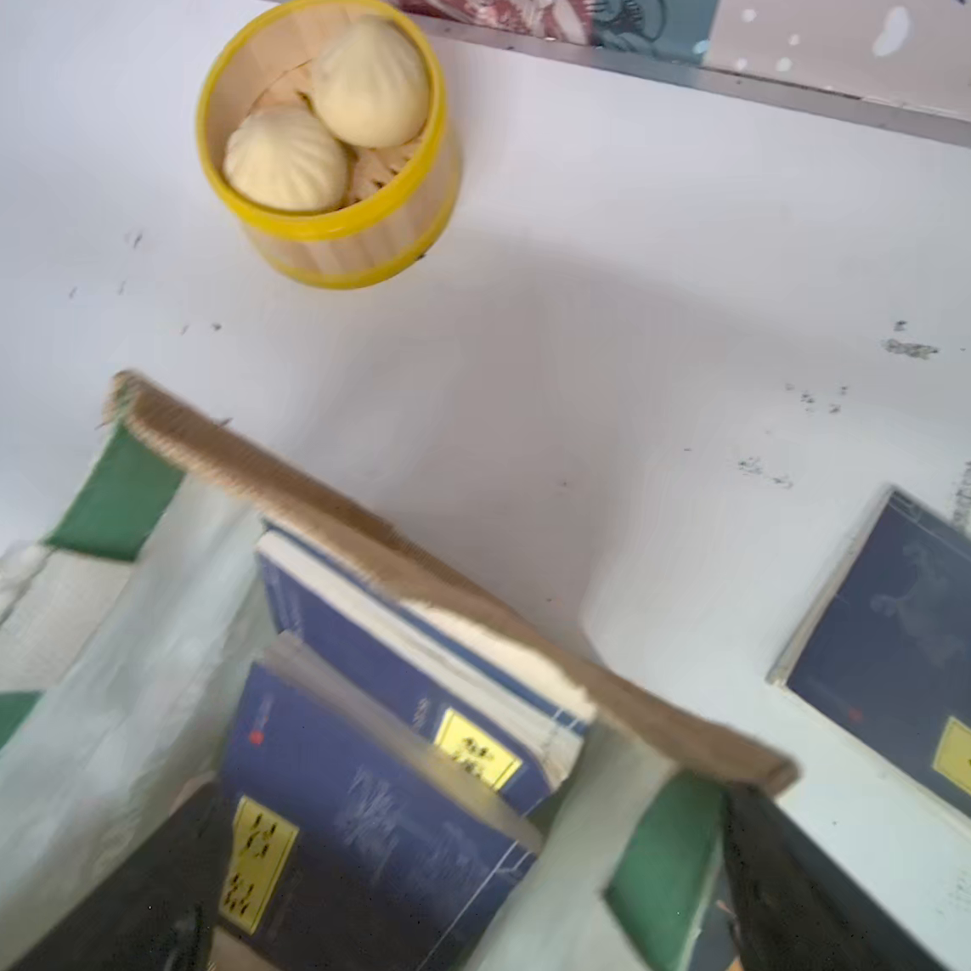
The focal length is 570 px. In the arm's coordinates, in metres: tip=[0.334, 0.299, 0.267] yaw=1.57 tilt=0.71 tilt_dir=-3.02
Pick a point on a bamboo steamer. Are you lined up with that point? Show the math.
Bamboo steamer: pixel (354, 245)
Where the gripper would land if lowered straight down: (509, 726)
Gap right in the picture ~ -0.104 m
Gap up in the picture ~ 0.253 m
Picture right, in the arm's axes = (cos(yaw), sin(yaw)) = (cos(1.57), sin(1.57)) = (0.001, 1.000)
Picture up, in the arm's axes = (-sin(yaw), cos(yaw)) = (-1.000, 0.001)
Move = gap right * picture right + gap up * picture up = -0.104 * (0.001, 1.000) + 0.253 * (-1.000, 0.001) = (-0.253, -0.104) m
New position = tip + move = (0.334, 0.299) + (-0.253, -0.104) = (0.081, 0.195) m
Distance to move = sqrt((-0.253)**2 + (-0.104)**2) = 0.274 m
Lined up (within 0.02 m)? 0.274 >= 0.02, so no
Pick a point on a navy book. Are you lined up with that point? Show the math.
Navy book: pixel (954, 667)
Where the gripper would land if lowered straight down: (509, 726)
Gap right in the picture ~ 0.233 m
Gap up in the picture ~ 0.013 m
Picture right, in the arm's axes = (cos(yaw), sin(yaw)) = (cos(1.57), sin(1.57)) = (0.001, 1.000)
Picture up, in the arm's axes = (-sin(yaw), cos(yaw)) = (-1.000, 0.001)
Move = gap right * picture right + gap up * picture up = 0.233 * (0.001, 1.000) + 0.013 * (-1.000, 0.001) = (-0.013, 0.233) m
New position = tip + move = (0.334, 0.299) + (-0.013, 0.233) = (0.321, 0.532) m
Distance to move = sqrt((-0.013)**2 + 0.233**2) = 0.233 m
Lined up (within 0.02 m)? 0.233 >= 0.02, so no
